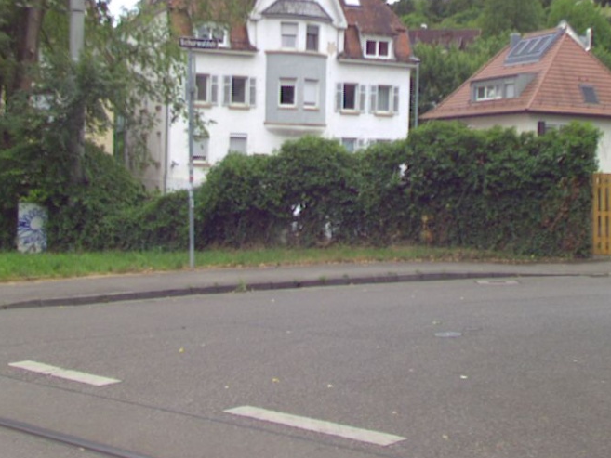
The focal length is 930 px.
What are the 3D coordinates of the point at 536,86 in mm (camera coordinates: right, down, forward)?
(14356, -8660, 58047)

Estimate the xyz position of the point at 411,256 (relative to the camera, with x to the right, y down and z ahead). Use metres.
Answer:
(2.17, 0.56, 19.19)

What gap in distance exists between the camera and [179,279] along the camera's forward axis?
16.4 metres

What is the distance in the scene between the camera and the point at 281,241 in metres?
20.2

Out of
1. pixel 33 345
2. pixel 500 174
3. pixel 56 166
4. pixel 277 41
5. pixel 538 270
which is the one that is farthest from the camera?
pixel 277 41

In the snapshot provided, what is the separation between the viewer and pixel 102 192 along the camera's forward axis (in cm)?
2147

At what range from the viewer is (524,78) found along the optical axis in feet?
194

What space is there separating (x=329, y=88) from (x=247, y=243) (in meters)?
32.1

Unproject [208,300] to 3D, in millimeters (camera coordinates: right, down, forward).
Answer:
(-1525, 1083, 14481)

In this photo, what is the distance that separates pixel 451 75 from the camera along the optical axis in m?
70.5

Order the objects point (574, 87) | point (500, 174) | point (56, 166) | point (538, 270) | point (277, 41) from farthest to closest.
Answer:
point (574, 87) → point (277, 41) → point (56, 166) → point (500, 174) → point (538, 270)

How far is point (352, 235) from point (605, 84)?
1768 inches

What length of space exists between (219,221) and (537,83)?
42517 millimetres

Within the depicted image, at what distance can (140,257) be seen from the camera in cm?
1937

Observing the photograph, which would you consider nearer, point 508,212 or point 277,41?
point 508,212

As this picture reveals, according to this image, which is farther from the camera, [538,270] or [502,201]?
[502,201]

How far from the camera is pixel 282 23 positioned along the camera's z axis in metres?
49.6

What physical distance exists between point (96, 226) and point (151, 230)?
4.68 ft

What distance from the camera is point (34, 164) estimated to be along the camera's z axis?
21255mm

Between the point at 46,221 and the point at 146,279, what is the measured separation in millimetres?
6365

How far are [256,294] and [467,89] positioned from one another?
53.1 meters

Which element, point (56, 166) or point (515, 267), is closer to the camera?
point (515, 267)

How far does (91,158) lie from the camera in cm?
2170
